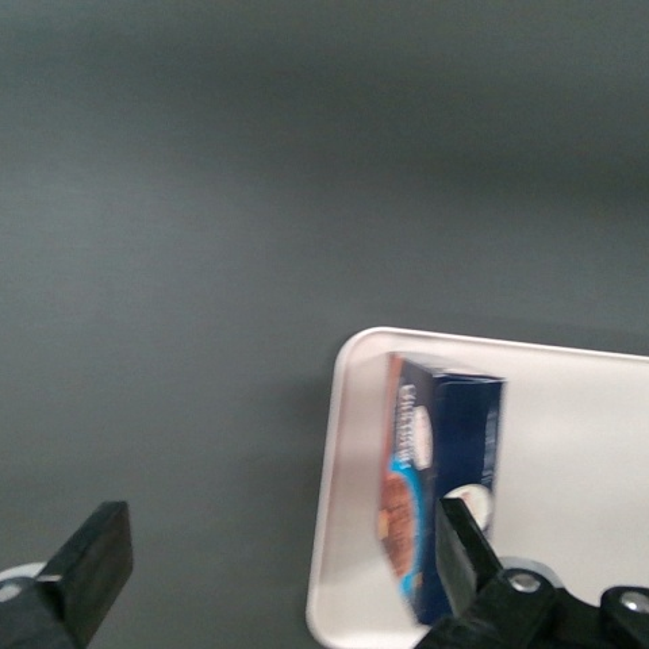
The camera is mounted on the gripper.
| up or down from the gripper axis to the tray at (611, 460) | down |
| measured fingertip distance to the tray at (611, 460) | 40.5 centimetres |
